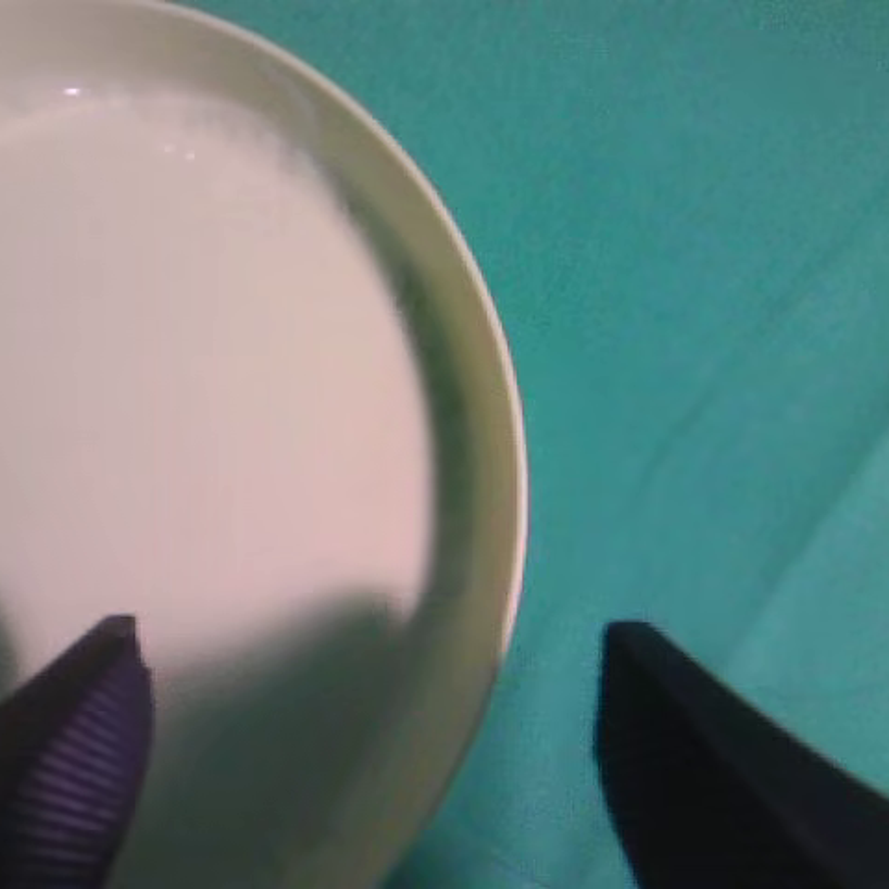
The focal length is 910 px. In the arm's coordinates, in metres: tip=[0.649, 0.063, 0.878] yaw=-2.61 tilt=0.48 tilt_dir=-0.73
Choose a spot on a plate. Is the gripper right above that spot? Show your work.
Plate: at (143, 341)
Spot straight below the gripper: (405, 551)
Gap right in the picture ≈ -0.053 m
Gap up in the picture ≈ 0.042 m
Picture right, in the arm's axes = (cos(yaw), sin(yaw)) = (cos(-2.61), sin(-2.61)) = (-0.862, -0.507)
Picture up, in the arm's axes = (-sin(yaw), cos(yaw)) = (0.507, -0.862)
Move = gap right × picture right + gap up × picture up = -0.053 × (-0.862, -0.507) + 0.042 × (0.507, -0.862) = (0.067, -0.009) m
New position = tip + move = (0.649, 0.063) + (0.067, -0.009) = (0.716, 0.054) m
Distance to move = √(0.067² + (-0.009)²) = 0.068 m
Lined up (within 0.02 m)? 0.068 ≥ 0.02, so no
